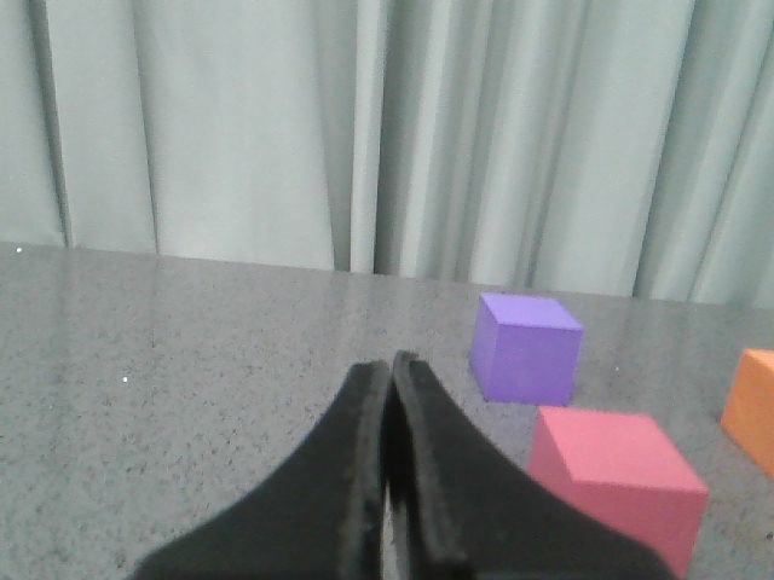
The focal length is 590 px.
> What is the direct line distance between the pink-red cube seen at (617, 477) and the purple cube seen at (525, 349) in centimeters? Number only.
16.4
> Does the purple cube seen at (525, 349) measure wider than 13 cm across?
No.
